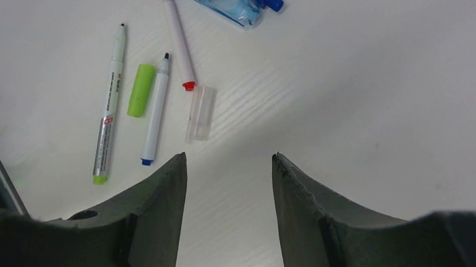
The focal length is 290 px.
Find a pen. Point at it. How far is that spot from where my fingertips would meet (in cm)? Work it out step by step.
Where the fingertips would meet: at (228, 159), depth ≈ 15.0 cm
Pen: at (116, 64), depth ≈ 23.3 cm
Forward = object depth - fingertip depth = 23.3 - 15.0 = 8.3 cm
Right of the fingertips ≈ -9.0 cm
Down from the fingertips ≈ -6.6 cm
Straight-line distance = sqrt(forward^2 + right^2 + down^2) = sqrt(8.3^2 + (-9.0)^2 + (-6.6)^2) = 13.9 cm
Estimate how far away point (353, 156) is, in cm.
19.4
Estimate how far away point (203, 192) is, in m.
0.22
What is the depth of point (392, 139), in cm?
18.8
